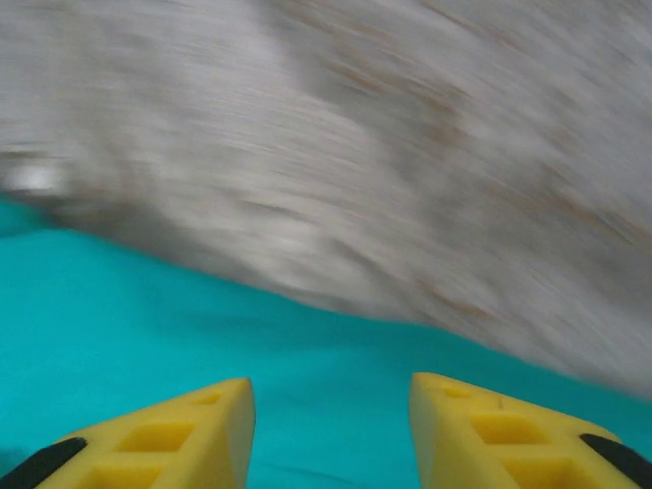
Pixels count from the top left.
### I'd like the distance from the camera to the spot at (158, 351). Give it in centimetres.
17.3 cm

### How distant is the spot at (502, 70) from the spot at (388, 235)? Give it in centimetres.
9.3 cm

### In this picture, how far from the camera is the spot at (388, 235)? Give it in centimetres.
17.6 cm

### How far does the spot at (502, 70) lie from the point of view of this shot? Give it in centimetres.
18.1 cm

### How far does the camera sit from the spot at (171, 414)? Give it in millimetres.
73 mm

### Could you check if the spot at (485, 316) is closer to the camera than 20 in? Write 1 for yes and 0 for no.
1

